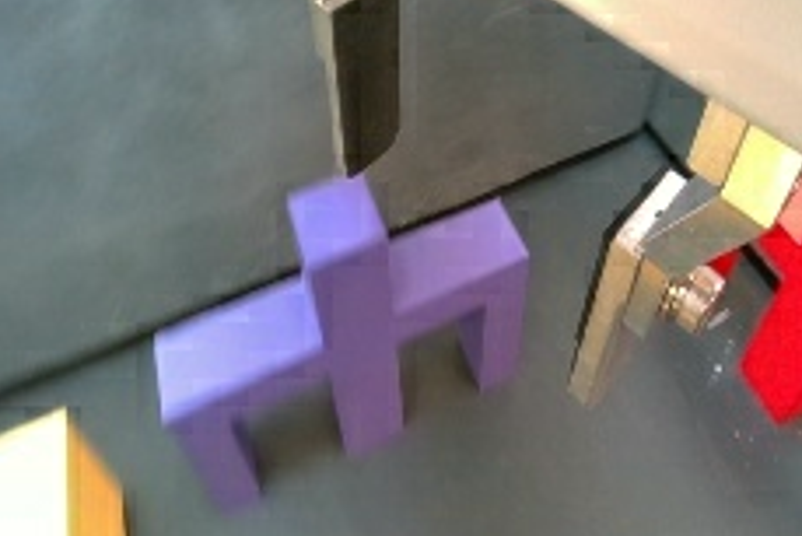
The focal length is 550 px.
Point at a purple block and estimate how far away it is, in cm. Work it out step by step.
Position in the image: (358, 296)
Endpoints: (162, 410), (514, 229)
Apparent span = √((514 - 162)² + (410 - 229)²) = 396 px
Actual span ≈ 15.5 cm
Depth = focal length · actual span / apparent span = 550 · 15.5 / 396 = 21.5 cm
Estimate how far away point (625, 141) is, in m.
0.382
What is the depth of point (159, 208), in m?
0.294
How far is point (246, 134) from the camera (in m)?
0.303
